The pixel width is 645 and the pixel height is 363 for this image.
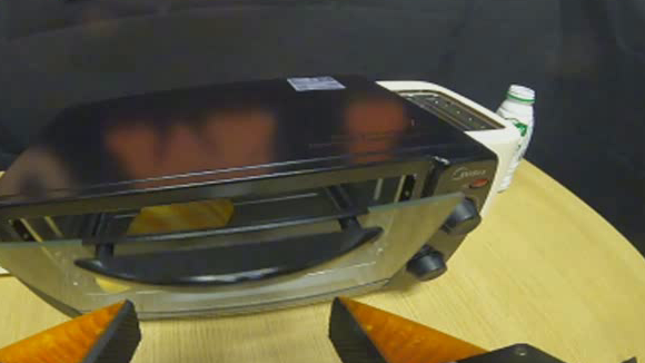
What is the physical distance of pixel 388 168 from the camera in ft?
0.817

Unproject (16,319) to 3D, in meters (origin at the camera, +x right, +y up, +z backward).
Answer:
(-0.350, -0.194, -0.287)

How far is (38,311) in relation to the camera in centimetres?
30.5

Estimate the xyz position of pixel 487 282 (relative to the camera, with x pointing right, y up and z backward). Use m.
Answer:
(0.209, -0.135, -0.398)

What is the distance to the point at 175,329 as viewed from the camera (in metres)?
0.324

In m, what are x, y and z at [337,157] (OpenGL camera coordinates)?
(0.011, 0.019, -0.251)

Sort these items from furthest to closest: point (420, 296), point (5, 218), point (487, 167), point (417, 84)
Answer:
point (417, 84) → point (420, 296) → point (487, 167) → point (5, 218)

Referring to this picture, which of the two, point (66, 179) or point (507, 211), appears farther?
point (507, 211)

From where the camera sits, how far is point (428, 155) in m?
0.259

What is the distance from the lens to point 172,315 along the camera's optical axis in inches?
12.65

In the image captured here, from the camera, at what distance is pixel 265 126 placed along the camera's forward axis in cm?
29.2

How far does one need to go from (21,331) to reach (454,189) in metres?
0.477

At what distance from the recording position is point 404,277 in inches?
15.96

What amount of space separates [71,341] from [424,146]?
25.8 centimetres

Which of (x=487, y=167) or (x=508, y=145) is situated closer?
(x=487, y=167)

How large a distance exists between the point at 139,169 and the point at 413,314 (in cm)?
31.4

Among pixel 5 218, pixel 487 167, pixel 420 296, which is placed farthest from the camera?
pixel 420 296

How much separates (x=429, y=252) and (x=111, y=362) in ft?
0.925

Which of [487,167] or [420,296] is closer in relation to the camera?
[487,167]

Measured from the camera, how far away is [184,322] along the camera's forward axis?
33.2 centimetres

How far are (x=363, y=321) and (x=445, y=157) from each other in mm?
170

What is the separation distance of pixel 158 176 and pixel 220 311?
0.188 m

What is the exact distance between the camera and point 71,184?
20.6cm
